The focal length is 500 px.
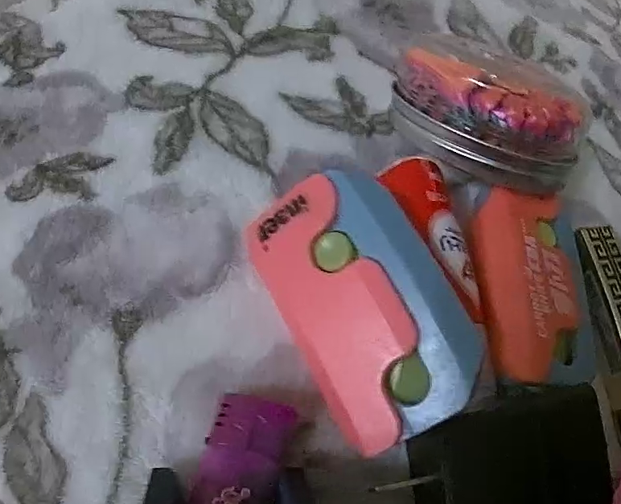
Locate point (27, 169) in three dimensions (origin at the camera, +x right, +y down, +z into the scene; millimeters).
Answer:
(-93, -32, 147)

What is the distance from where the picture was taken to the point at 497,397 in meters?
0.12

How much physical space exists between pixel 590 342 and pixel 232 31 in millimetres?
173

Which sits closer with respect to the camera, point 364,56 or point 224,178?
point 224,178

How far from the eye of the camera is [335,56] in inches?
7.57

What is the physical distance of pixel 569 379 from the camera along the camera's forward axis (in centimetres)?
12.7

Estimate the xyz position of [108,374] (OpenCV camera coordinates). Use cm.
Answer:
(-5.4, 3.2, 12.1)

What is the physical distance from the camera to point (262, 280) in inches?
5.24

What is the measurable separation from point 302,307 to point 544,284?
0.07 metres

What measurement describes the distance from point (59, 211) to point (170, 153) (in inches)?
1.60

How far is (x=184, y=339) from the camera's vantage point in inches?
5.10

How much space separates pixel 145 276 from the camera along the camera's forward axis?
136 millimetres

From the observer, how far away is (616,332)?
14.3cm

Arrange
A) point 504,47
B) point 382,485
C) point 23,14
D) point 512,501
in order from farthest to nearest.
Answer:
1. point 504,47
2. point 23,14
3. point 382,485
4. point 512,501

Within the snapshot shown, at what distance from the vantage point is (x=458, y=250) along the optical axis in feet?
0.45

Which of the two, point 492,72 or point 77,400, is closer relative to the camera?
point 77,400

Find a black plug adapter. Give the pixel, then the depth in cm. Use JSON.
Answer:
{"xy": [514, 480], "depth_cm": 10.2}

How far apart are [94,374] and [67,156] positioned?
7.7 cm

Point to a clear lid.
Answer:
(490, 119)
